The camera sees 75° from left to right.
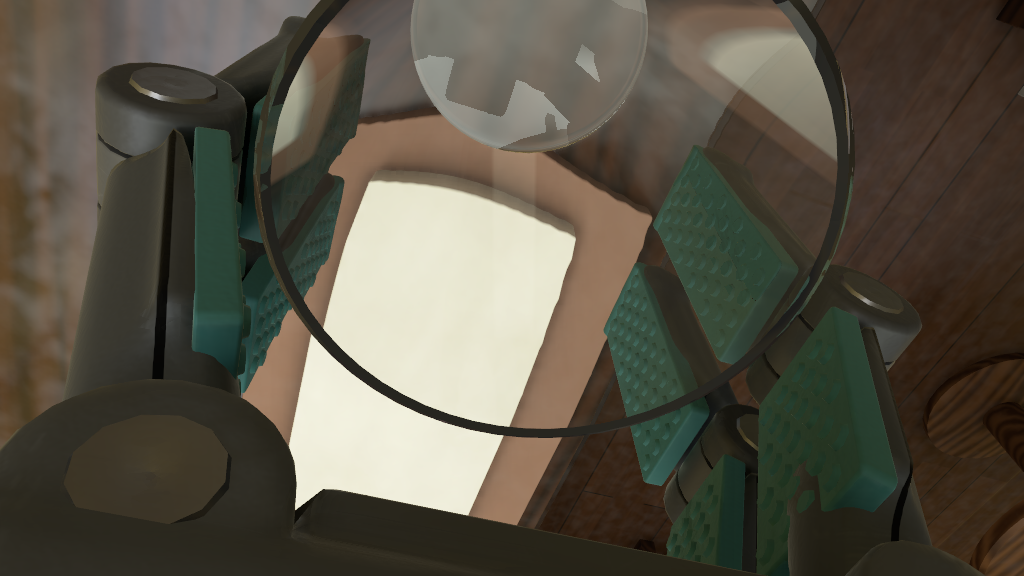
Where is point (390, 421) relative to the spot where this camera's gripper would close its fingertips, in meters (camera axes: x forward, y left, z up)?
(0.577, 0.127, -0.152)

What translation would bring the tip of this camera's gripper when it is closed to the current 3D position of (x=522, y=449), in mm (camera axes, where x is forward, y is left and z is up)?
(630, -15, -195)

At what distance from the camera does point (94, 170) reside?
1.918 feet

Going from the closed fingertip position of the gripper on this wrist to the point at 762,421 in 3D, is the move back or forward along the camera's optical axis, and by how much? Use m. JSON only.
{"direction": "back", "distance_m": 0.036}

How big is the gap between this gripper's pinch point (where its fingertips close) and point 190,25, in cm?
50.2

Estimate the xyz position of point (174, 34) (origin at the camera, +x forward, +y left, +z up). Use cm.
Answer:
(52.3, 26.6, 20.0)

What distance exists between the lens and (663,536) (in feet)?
8.332

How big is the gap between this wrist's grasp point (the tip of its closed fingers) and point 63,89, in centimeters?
57.6

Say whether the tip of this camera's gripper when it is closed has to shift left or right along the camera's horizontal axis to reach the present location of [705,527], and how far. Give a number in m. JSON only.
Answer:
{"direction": "right", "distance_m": 0.030}

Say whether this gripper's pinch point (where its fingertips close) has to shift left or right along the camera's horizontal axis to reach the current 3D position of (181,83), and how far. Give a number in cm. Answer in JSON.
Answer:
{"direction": "left", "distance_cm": 3.6}

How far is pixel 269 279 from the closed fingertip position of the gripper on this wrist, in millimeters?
44

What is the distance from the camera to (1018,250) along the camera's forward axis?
6.082 feet

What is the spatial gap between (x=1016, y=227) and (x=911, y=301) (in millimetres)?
320

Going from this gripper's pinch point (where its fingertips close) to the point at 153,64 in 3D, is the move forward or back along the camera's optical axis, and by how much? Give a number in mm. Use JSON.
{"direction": "back", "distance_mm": 48}

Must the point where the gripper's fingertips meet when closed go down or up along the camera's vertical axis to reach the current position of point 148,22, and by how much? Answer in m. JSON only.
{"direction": "up", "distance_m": 0.197}

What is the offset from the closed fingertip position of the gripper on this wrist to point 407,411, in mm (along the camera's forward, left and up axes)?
(569, 107, -140)

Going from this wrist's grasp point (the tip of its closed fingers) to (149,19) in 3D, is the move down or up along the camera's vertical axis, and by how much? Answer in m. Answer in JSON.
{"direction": "up", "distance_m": 0.199}

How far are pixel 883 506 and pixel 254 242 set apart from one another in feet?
0.310

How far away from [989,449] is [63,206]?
267.1cm

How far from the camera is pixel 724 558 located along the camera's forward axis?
8.7 cm
